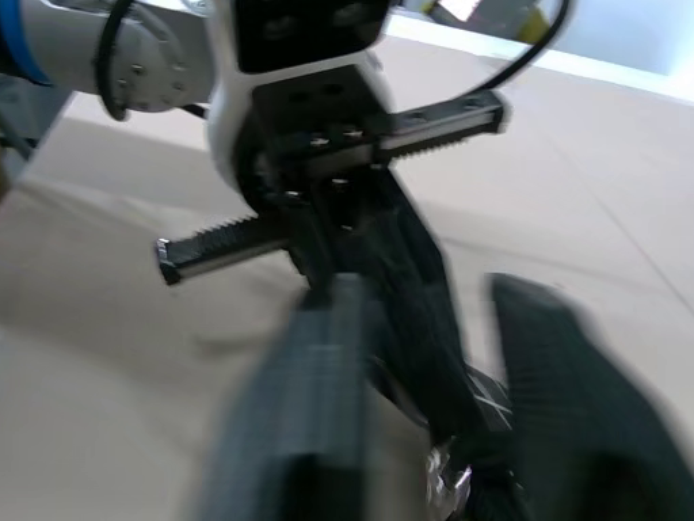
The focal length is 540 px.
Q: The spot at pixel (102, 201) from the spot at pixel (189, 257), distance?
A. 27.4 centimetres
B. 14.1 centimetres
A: B. 14.1 centimetres
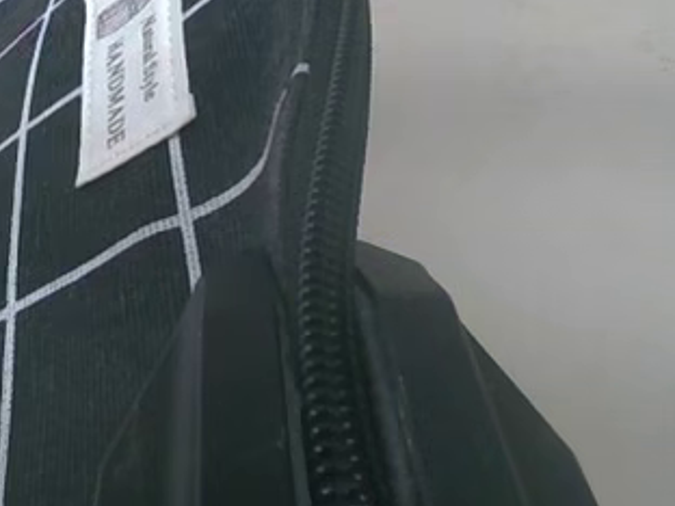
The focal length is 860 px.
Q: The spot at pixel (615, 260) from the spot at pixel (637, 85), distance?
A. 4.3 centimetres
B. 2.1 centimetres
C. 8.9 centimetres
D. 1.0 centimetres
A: A. 4.3 centimetres
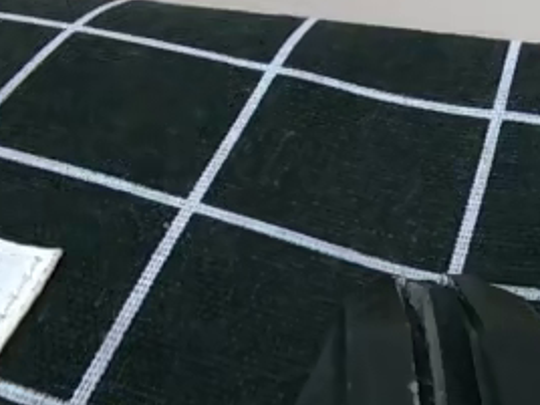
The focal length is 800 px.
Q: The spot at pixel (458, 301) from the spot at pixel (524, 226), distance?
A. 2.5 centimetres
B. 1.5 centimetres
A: A. 2.5 centimetres
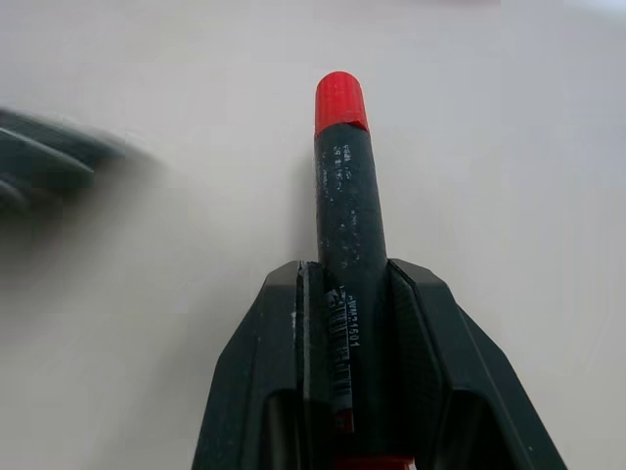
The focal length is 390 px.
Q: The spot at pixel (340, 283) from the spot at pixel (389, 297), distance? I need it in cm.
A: 1.1 centimetres
